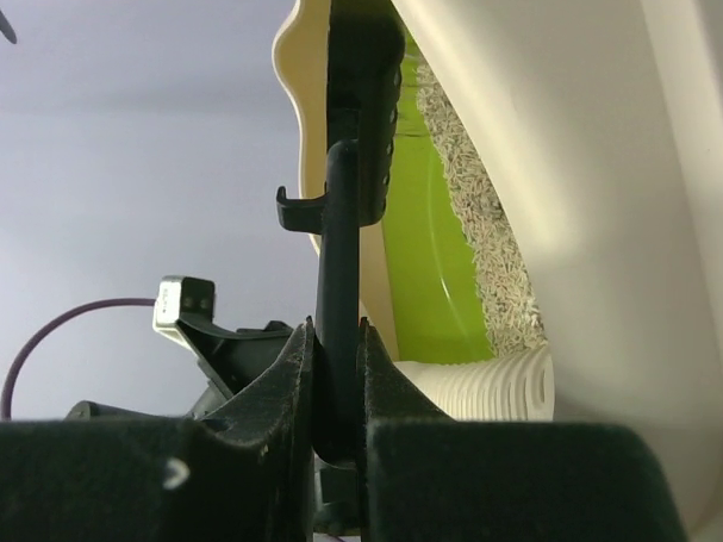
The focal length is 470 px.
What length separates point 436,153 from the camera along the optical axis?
14.61 inches

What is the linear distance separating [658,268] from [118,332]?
0.802 metres

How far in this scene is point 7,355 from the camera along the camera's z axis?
717 mm

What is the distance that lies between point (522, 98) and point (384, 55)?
0.228 feet

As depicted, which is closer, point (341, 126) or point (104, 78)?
point (341, 126)

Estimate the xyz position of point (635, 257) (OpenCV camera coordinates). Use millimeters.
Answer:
(60, -3, 102)

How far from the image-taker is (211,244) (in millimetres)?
795

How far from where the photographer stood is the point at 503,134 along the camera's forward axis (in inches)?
4.43

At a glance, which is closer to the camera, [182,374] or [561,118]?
[561,118]

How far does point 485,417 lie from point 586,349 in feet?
0.267

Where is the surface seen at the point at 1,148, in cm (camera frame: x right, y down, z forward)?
(-58.7, -20.0, 75.4)

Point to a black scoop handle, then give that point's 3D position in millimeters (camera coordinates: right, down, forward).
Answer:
(337, 261), at (-7, -3, 141)

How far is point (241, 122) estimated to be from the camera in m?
0.830

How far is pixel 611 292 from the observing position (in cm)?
10.4

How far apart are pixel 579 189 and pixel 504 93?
0.094ft

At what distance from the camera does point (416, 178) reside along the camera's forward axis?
36.8 centimetres

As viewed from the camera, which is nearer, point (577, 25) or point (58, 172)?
point (577, 25)

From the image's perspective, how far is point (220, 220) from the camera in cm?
80.3
